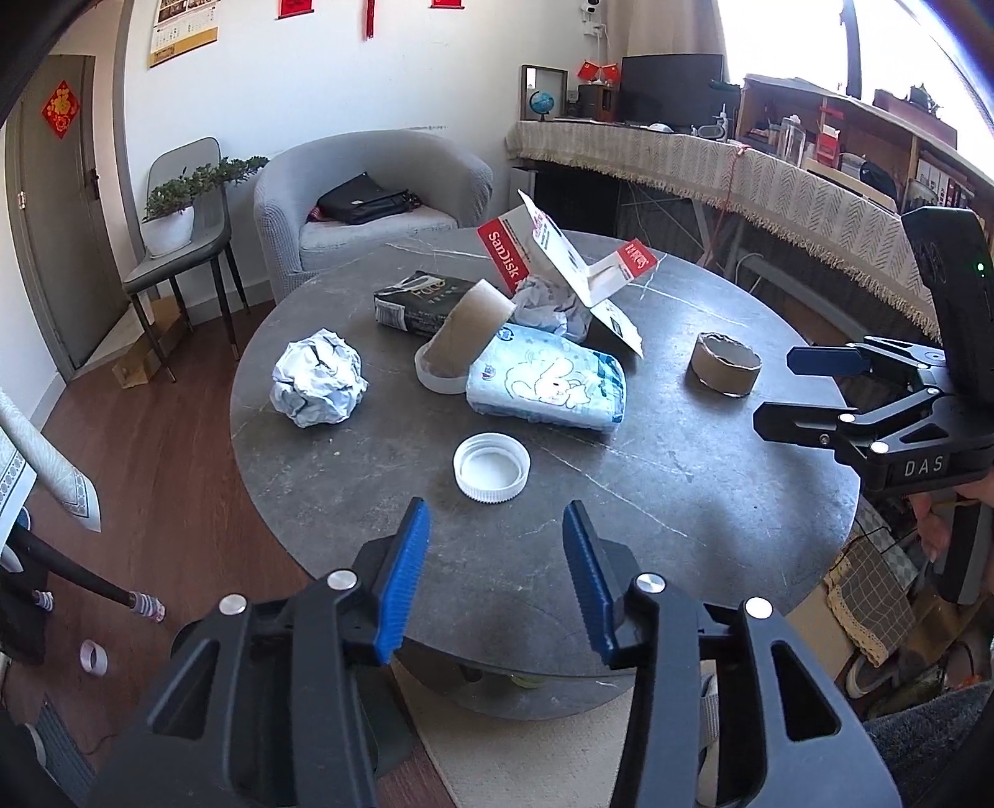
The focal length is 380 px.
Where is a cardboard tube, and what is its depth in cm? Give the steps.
Location: (484, 309)
Edge pixels: (447, 318), (485, 347)
Size in the image = √((485 − 447)² + (347 − 318)²) = 48 px
Physical size ≈ 2.2 cm
Depth = focal length × physical size ÷ size in the image = 380 × 2.2 ÷ 48 = 17.4 cm
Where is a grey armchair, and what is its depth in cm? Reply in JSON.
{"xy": [453, 183], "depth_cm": 102.4}
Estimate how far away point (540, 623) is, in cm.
11.6
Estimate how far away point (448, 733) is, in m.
0.43
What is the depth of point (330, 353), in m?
0.17
